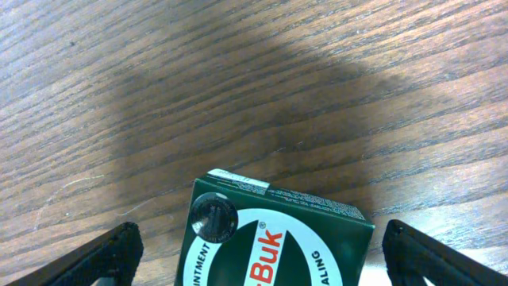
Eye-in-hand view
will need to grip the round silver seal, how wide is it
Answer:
Around 1.8 cm, I'd say.
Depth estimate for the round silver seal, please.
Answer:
Around 8.8 cm.
